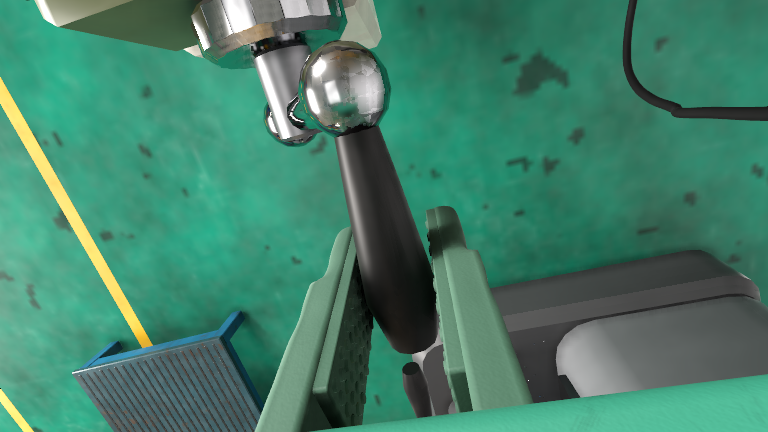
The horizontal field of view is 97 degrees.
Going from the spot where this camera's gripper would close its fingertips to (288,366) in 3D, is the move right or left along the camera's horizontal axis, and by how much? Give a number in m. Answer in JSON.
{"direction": "left", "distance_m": 0.028}

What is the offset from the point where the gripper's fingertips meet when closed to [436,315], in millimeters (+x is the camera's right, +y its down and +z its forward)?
(9, 28, -40)

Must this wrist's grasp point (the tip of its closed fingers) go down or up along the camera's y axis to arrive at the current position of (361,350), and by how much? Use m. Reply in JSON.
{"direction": "down", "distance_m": 0.034}

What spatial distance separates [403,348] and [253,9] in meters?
0.125

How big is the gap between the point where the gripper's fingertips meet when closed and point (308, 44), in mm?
91

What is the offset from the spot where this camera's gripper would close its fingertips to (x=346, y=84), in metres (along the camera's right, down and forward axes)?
(-0.016, -0.033, -0.069)

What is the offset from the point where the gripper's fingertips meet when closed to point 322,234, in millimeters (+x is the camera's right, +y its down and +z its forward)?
(-218, 60, 1028)

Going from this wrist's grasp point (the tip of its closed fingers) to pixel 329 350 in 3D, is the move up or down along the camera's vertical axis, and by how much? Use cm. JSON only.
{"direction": "down", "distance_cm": 2.7}

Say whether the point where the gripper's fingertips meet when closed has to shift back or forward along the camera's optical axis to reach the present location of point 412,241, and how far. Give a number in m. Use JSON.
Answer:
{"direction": "back", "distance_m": 0.051}

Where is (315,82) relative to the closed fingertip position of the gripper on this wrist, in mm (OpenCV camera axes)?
(-23, -34, -67)

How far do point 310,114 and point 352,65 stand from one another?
0.62 inches

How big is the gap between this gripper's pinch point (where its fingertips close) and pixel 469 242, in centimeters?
104.9

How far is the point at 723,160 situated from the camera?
102.1 cm

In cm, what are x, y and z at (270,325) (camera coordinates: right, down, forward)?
(-43.5, 42.0, 131.1)

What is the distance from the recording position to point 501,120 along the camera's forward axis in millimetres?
1020

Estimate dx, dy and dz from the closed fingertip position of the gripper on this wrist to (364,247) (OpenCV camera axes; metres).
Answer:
(-0.013, 0.006, -0.052)

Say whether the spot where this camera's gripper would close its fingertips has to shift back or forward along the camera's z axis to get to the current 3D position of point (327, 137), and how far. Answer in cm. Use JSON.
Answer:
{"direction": "forward", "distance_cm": 92.0}

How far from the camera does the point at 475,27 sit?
3.101 ft

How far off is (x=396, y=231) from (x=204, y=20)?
0.357 ft

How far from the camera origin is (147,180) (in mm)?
1147
